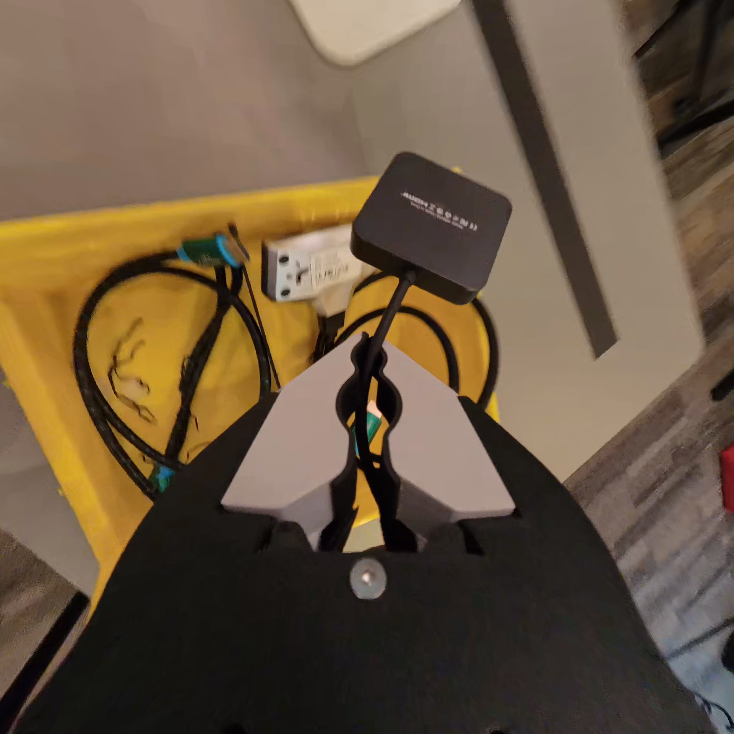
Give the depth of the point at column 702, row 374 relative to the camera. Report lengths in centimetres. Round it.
159
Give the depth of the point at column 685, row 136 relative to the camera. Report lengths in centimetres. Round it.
127
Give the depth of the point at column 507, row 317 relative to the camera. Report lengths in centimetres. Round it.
35
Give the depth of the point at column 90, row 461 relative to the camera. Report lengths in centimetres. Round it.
21
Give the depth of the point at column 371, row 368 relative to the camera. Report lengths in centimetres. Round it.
12
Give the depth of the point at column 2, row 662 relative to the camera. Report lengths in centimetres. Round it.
85
